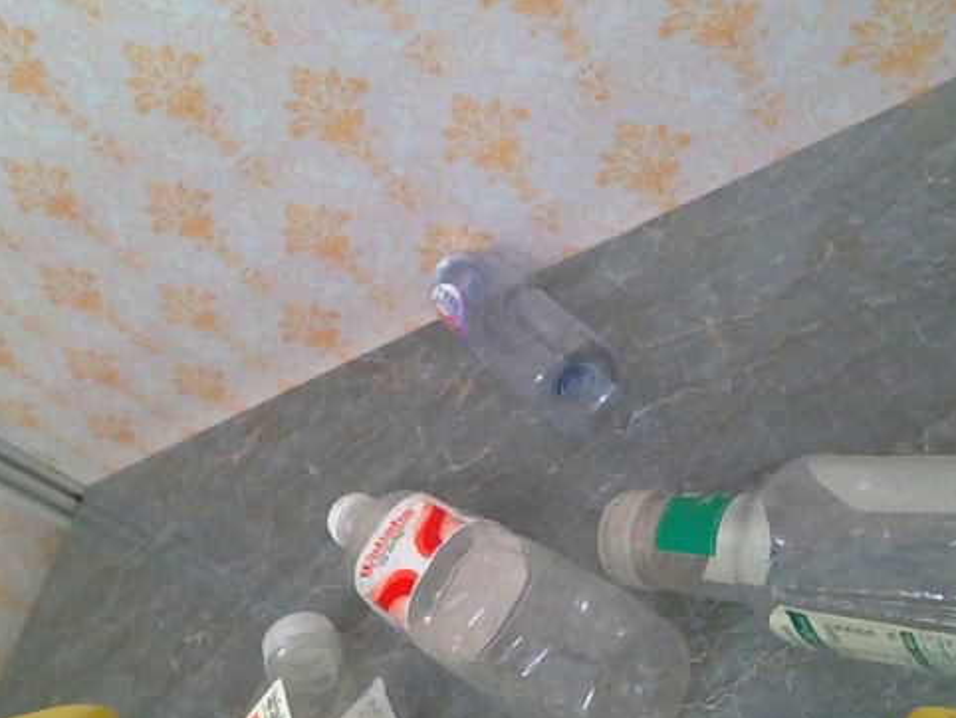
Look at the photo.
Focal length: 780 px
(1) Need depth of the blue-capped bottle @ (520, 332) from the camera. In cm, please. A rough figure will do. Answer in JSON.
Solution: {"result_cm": 41}
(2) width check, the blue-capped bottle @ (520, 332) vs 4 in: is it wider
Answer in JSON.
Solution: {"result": false}
